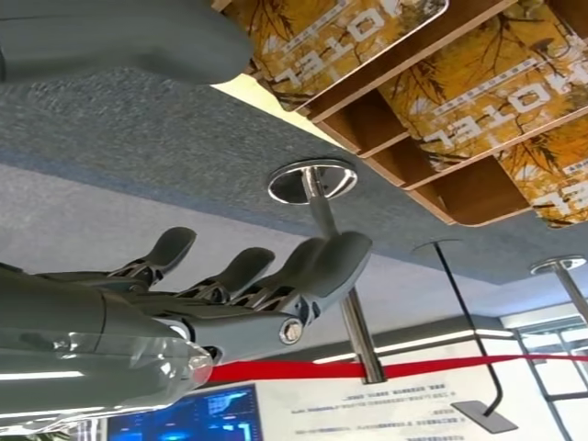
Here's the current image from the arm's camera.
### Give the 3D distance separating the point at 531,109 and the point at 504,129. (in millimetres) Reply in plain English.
Measured point to point, the point at 531,109 and the point at 504,129 are 10 millimeters apart.

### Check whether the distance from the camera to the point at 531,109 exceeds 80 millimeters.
Yes.

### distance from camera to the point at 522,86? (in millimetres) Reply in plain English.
The point at 522,86 has a depth from the camera of 145 millimeters.

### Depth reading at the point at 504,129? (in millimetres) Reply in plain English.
The point at 504,129 lies at roughly 148 millimeters from the camera.

